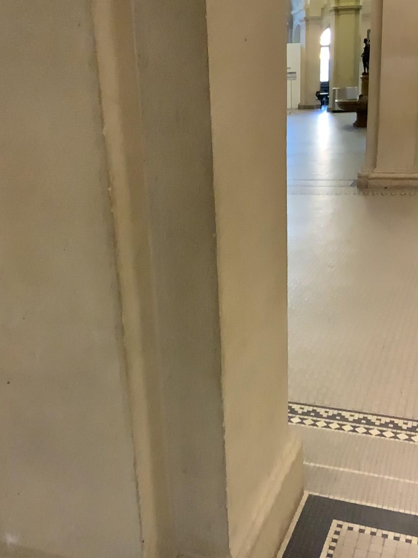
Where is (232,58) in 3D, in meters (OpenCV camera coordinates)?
(0.06, -0.55, 1.61)

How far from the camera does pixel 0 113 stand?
4.86 ft

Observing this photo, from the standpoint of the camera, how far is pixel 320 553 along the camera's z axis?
216 centimetres

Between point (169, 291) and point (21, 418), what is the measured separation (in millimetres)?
546

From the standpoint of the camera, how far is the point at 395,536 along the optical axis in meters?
2.23

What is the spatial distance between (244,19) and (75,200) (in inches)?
25.6

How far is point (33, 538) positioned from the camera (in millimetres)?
1866

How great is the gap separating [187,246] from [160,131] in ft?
0.94

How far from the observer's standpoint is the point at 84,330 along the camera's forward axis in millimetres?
1566

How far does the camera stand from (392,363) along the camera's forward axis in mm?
3578

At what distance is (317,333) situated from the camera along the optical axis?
401 cm

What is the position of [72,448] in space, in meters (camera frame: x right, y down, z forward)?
(-0.36, 0.45, 1.70)

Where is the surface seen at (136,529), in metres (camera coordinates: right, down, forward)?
(-0.19, 0.67, 1.71)

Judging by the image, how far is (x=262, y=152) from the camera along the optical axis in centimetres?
191

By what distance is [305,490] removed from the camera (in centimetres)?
251

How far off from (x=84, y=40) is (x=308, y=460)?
1.98m

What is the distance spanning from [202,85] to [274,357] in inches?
38.7

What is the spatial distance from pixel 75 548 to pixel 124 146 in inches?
44.2
